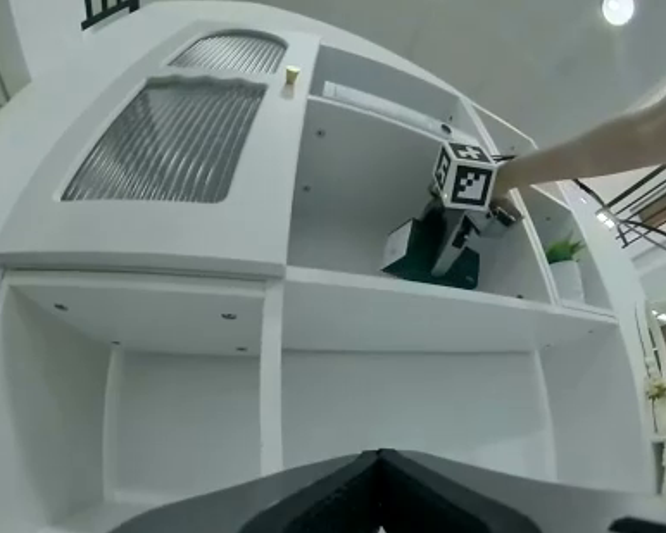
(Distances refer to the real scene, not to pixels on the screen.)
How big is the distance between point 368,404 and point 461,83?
4.342 metres

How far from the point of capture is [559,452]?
39.9 centimetres

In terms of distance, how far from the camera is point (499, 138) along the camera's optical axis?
27.23 inches

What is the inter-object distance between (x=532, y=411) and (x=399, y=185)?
630mm

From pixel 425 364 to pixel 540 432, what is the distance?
0.391 metres

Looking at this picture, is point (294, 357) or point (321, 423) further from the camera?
point (294, 357)

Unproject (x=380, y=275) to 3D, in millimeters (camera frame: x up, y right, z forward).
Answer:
(-17, 100, 549)

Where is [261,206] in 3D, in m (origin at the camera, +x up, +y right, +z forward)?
(0.055, -0.065, 0.238)

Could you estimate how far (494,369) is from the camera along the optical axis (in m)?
0.498

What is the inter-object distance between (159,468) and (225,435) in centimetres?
11.3

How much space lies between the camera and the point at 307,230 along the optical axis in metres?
0.560

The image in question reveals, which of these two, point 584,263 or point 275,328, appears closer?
point 275,328

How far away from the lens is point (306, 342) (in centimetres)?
38.7

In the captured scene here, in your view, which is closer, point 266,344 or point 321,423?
point 266,344

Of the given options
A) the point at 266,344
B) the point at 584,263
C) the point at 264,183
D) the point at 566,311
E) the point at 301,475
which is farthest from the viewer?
the point at 584,263

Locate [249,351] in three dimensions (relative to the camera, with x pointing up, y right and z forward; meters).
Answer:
(-0.118, -0.123, 0.359)

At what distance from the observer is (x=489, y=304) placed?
27.3cm

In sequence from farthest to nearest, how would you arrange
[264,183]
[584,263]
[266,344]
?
[584,263] > [264,183] > [266,344]

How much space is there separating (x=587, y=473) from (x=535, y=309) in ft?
1.707

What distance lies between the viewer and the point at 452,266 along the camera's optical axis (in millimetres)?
413

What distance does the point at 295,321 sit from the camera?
1.011 feet

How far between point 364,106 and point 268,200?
11.48 inches

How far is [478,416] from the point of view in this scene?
43.0cm
